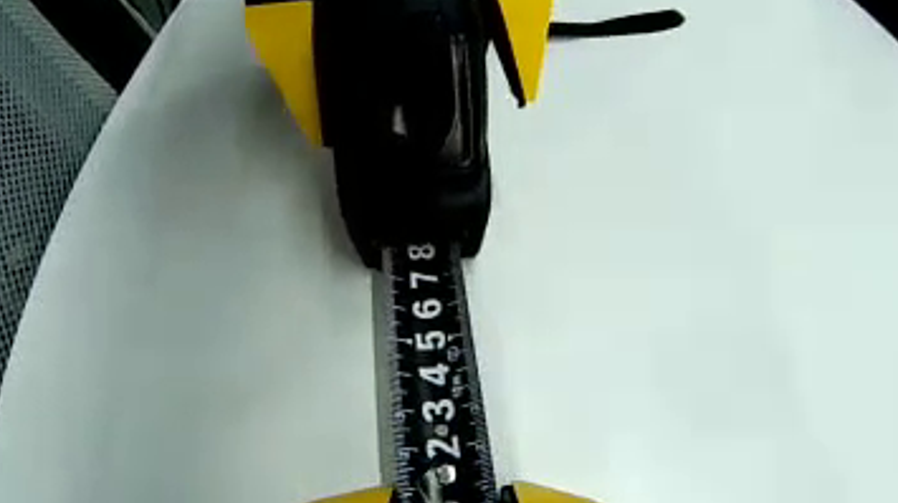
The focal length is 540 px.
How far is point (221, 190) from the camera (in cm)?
20.0
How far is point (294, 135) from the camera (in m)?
0.221
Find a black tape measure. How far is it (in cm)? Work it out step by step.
Position in the image: (438, 418)
Edge pixels: (393, 397), (478, 385)
Size in the image = sqrt((478 - 393)^2 + (397 - 385)^2) = 86 px
Actual size: about 2.2 cm
Depth = focal length * actual size / size in the image = 540 * 2.2 / 86 = 13.8 cm
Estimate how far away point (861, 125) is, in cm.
21.8
